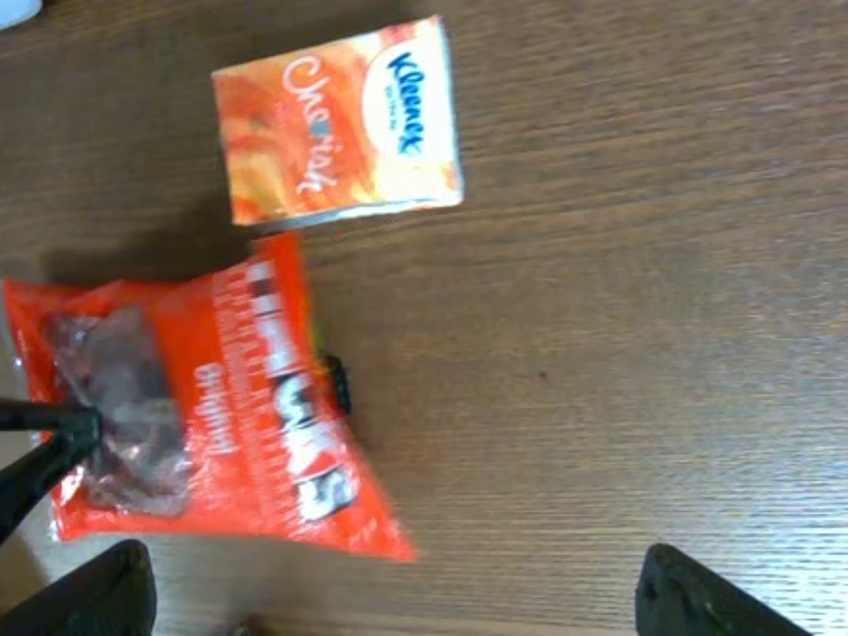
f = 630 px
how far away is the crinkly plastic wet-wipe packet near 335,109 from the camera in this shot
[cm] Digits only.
19.2
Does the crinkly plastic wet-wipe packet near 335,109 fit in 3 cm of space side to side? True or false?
False.
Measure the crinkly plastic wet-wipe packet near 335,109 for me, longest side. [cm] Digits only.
7.6
